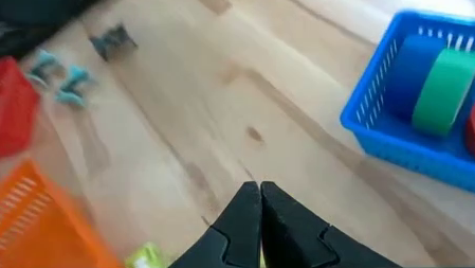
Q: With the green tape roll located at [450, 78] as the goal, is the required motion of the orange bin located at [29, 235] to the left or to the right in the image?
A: Right
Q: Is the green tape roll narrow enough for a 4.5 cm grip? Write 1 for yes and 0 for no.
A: 1
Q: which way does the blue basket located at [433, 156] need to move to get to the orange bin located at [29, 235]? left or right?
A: Left
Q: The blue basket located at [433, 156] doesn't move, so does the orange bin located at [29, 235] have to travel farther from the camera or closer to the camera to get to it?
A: Closer
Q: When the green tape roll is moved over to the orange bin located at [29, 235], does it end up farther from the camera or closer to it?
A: Farther
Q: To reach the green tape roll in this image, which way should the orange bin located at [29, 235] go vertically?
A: Up
